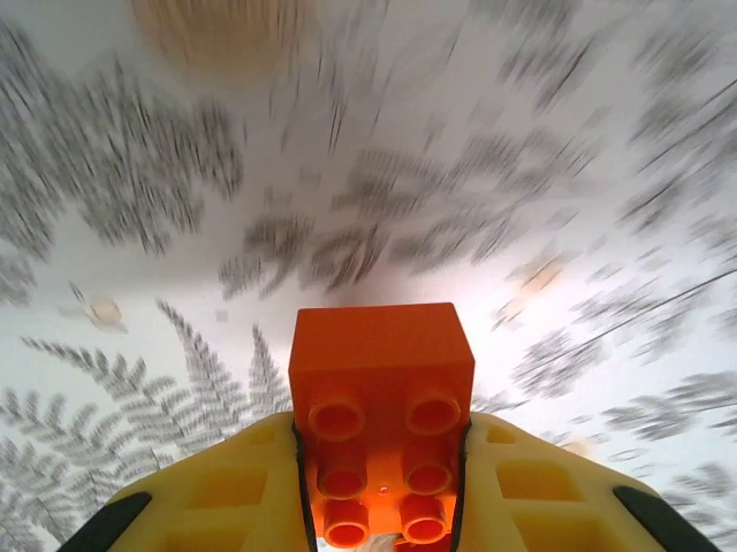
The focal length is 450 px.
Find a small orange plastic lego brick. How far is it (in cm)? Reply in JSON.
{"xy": [382, 374], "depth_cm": 7.8}
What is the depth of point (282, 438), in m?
0.08
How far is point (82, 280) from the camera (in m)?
0.13
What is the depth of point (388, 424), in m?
0.08
